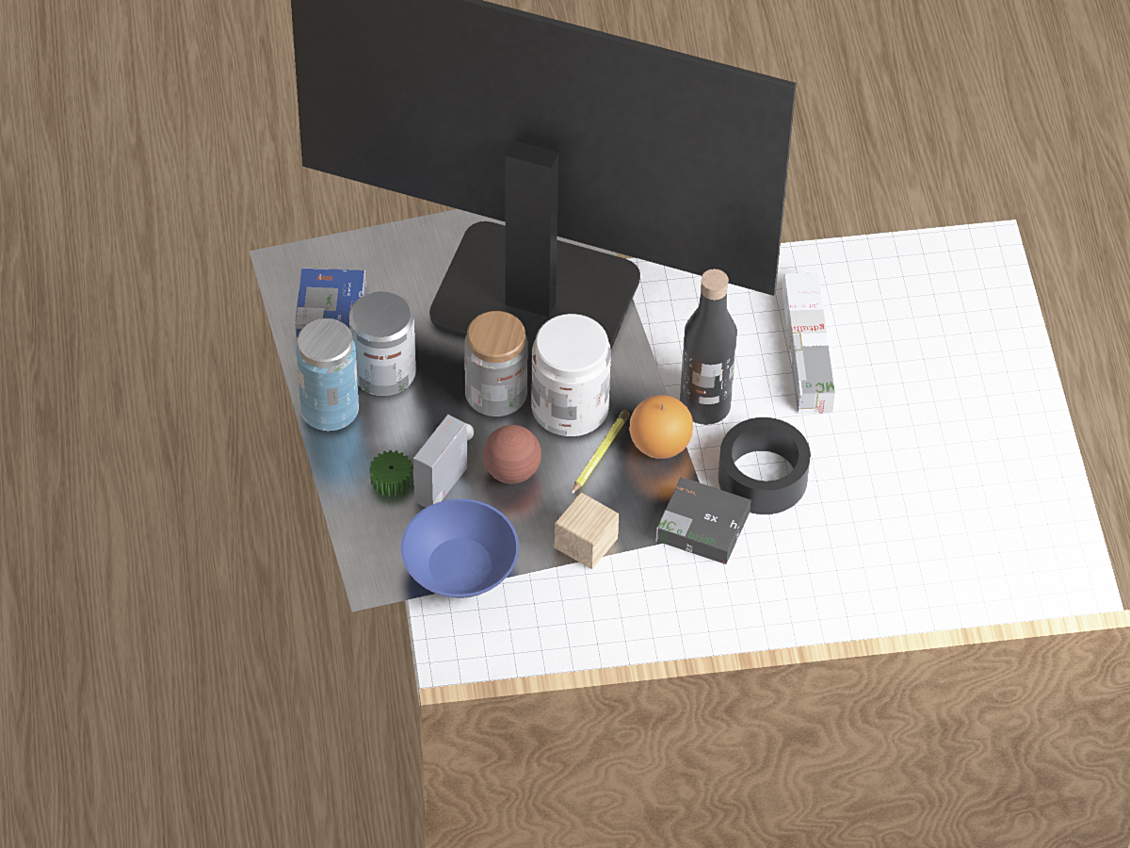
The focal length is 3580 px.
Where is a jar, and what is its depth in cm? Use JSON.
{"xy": [327, 374], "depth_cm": 403.3}
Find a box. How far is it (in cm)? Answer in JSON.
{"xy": [702, 520], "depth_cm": 402.6}
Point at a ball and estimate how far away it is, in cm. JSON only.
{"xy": [511, 454], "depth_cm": 403.6}
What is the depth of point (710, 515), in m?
4.030
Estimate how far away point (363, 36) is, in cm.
397.1
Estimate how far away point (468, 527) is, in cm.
403.4
